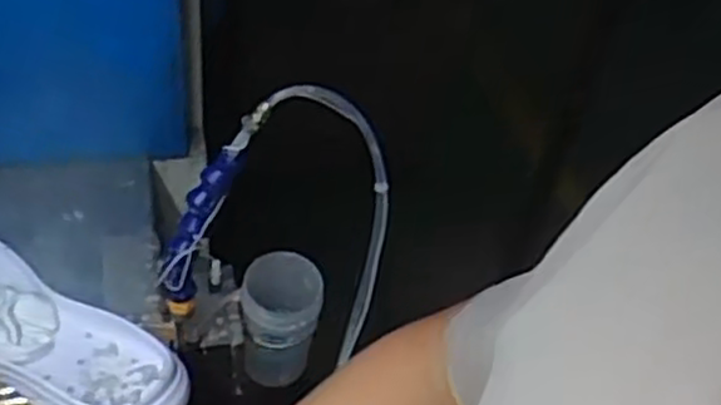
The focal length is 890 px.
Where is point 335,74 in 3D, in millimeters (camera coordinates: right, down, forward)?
(-29, -146, 1016)

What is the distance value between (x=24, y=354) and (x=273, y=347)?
0.849 ft

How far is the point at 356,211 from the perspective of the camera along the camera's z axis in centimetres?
88.5

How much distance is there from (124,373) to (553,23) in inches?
30.75

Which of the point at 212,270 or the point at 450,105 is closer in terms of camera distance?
the point at 212,270

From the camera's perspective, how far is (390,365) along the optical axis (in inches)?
20.22

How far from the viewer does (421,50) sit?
3.511ft

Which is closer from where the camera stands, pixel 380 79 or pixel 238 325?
pixel 238 325

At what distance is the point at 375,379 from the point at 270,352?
362 millimetres

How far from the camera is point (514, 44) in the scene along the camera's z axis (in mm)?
1189

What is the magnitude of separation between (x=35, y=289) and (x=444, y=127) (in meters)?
0.673

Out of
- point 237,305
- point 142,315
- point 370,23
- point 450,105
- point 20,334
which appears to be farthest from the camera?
point 450,105

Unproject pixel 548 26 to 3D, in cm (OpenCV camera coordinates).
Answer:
(25.0, -23.4, 119.9)

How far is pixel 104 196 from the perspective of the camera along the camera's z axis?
2.797 ft

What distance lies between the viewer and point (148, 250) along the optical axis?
799 mm

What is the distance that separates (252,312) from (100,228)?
164 mm

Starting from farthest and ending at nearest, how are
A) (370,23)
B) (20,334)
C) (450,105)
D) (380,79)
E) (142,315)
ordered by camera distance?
(450,105), (380,79), (370,23), (142,315), (20,334)

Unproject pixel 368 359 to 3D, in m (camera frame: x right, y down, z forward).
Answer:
(0.004, 0.092, 0.523)

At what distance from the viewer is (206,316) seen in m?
0.832

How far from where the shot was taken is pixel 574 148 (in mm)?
1460

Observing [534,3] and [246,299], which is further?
[534,3]

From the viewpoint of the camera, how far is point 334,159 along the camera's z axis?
0.801 m

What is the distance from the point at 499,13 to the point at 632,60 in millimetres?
355
